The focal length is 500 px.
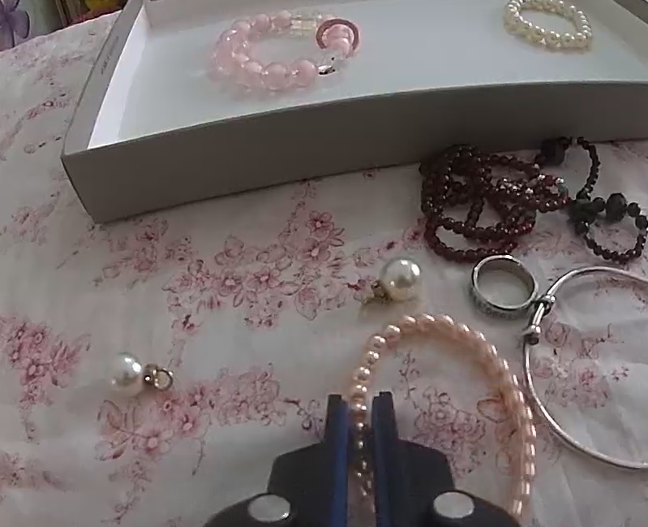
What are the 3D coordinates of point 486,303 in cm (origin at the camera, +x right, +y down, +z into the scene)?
(4.8, 1.2, 14.3)

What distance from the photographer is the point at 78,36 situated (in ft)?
1.087

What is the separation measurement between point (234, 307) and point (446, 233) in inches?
2.91

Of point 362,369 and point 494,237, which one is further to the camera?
point 494,237

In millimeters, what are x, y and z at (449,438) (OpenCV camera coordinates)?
(32, 45, 120)

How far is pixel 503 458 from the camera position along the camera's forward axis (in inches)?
4.51

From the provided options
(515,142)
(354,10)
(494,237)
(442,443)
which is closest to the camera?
(442,443)

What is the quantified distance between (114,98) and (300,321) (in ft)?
0.518

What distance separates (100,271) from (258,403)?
8.0 cm

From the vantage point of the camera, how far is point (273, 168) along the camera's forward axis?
178 millimetres

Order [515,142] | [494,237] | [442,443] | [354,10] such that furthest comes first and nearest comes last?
[354,10], [515,142], [494,237], [442,443]

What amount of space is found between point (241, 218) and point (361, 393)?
3.17 inches

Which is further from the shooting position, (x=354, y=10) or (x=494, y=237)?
(x=354, y=10)

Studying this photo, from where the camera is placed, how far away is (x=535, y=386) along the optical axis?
127mm

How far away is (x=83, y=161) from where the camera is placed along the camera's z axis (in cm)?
15.8

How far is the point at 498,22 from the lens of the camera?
275 mm

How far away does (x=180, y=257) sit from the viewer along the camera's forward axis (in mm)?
167

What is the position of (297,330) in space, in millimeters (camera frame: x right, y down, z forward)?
(-8, 20, 146)

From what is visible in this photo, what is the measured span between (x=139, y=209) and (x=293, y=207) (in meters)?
0.059

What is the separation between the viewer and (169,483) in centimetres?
11.8

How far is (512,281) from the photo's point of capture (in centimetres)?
15.0

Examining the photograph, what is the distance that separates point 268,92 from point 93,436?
6.69 inches

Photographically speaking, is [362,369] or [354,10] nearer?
[362,369]
